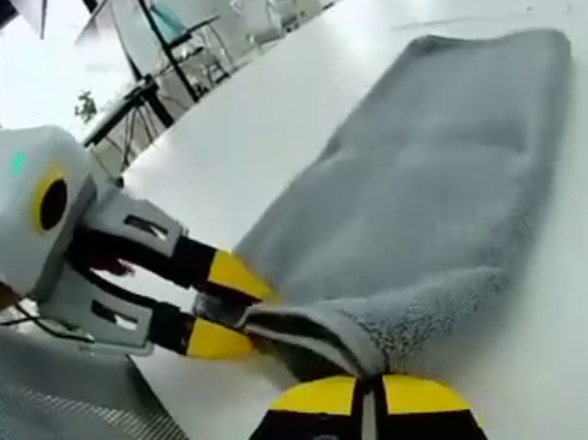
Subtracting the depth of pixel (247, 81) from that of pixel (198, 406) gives -51.1 cm.
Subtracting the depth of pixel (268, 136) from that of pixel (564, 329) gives -30.5 cm.
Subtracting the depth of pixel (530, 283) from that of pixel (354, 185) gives 9.5 cm.
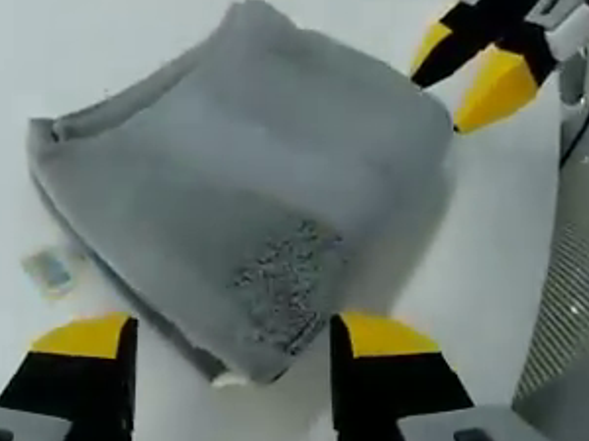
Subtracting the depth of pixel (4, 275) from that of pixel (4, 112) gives 6.2 cm.
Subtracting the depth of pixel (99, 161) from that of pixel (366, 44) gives 18.1 cm.
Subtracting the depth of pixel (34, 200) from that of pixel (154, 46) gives 10.8 cm.
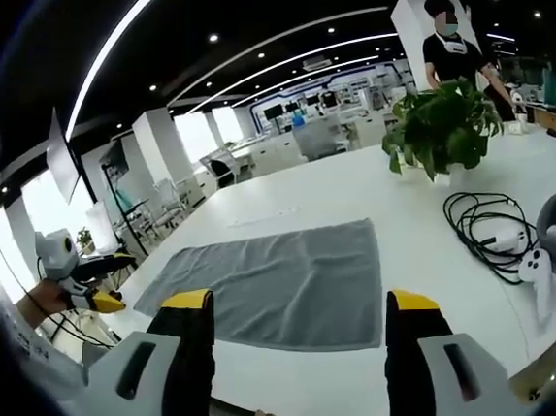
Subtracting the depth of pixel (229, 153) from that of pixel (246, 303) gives -267.7 cm.
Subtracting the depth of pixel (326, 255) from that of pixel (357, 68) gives 448.8 cm.
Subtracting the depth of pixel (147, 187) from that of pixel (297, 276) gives -395.8 cm.
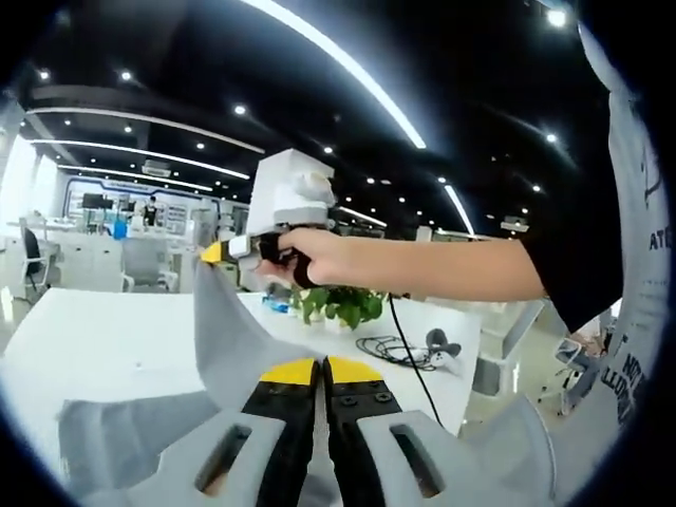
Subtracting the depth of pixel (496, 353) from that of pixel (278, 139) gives 245.5 cm.
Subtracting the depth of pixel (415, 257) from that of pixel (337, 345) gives 55.6 cm.
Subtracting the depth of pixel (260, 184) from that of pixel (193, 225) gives -75.0 cm.
